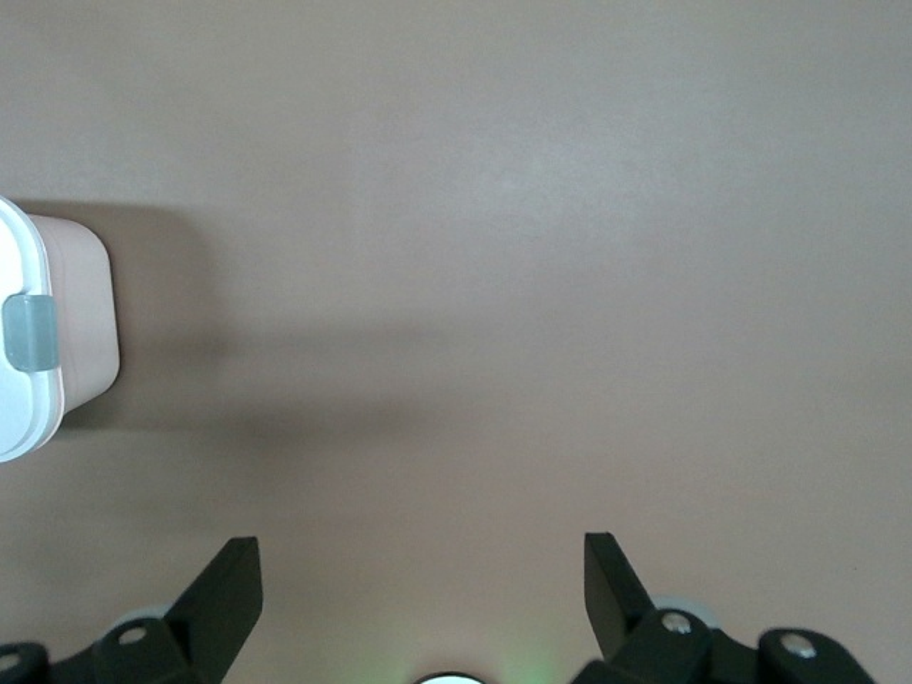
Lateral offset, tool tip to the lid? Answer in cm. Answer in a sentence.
Laterally, the lid lies away from the gripper tips by 31.1 cm left.

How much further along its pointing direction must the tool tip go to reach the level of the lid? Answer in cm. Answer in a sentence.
Moving straight along its axis, the tool tip reaches the level of the lid after 25.6 cm.

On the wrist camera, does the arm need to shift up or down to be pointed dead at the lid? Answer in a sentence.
For the jaws to point directly at the lid, the camera frame direction is up.

